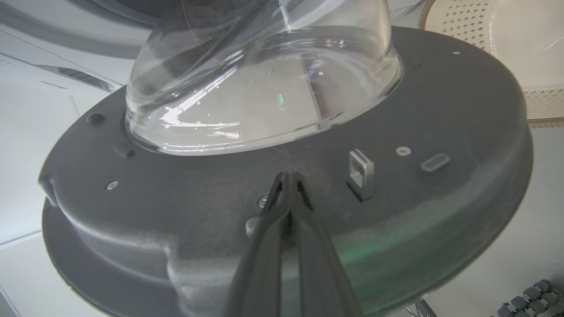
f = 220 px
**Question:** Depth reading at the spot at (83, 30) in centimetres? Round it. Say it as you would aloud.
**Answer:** twenty-two centimetres

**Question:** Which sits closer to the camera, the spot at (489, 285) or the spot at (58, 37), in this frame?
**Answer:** the spot at (58, 37)

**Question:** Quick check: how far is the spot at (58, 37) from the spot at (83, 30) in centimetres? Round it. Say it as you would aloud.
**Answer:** two centimetres

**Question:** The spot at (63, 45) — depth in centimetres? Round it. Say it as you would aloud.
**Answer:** twenty-two centimetres

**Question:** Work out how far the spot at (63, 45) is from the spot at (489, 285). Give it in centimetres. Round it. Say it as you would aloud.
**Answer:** eighty centimetres

